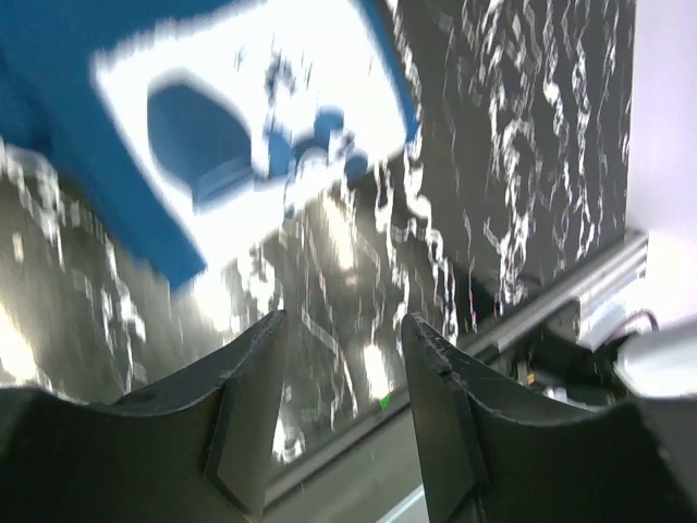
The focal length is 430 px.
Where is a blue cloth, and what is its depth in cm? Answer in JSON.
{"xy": [166, 133], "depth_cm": 24.4}
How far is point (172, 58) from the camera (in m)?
0.24
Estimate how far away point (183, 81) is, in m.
0.24
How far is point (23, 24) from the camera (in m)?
0.21
